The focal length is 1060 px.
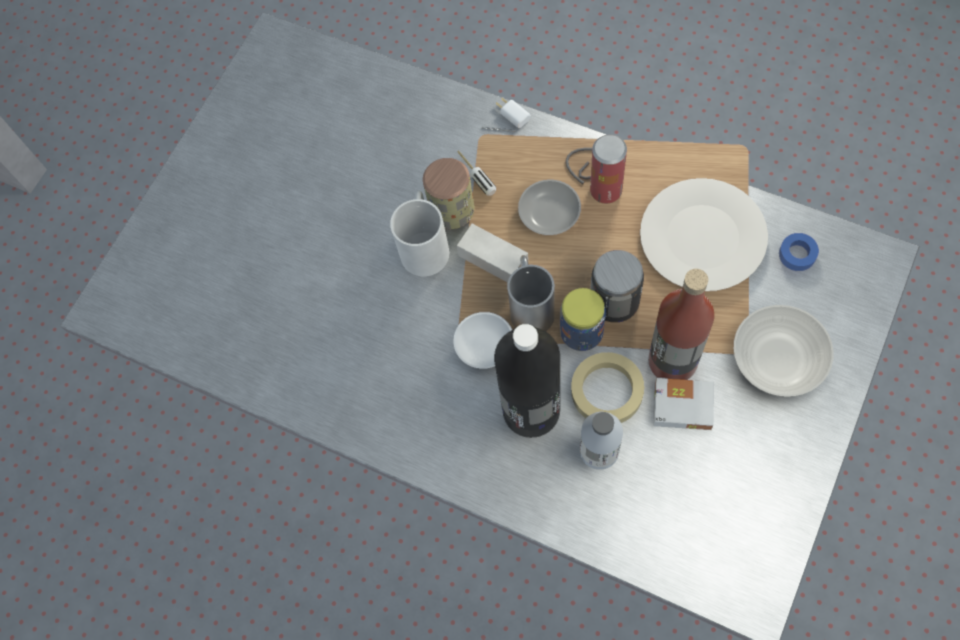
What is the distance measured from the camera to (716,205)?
5.640 ft

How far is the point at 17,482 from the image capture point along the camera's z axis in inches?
99.77

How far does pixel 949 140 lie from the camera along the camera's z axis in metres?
2.71

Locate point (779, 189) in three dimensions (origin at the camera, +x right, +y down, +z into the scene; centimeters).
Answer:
(76.0, -33.1, 269.0)

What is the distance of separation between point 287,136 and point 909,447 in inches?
61.44

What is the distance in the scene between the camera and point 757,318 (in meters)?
1.62

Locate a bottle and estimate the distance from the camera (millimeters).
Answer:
(600, 440), 1468 millimeters

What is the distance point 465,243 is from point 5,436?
1499 mm

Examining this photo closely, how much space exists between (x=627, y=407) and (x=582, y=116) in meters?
1.40

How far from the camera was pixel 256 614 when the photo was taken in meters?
2.38

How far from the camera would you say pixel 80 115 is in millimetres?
2925

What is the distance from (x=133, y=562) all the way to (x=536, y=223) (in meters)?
1.35

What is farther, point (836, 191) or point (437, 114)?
point (836, 191)

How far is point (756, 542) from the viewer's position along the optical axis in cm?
151.8

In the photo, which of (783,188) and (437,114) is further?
(783,188)

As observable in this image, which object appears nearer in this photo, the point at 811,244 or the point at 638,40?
the point at 811,244

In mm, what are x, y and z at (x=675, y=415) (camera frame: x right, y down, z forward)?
(290, 141, 1571)

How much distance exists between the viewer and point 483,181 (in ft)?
5.74
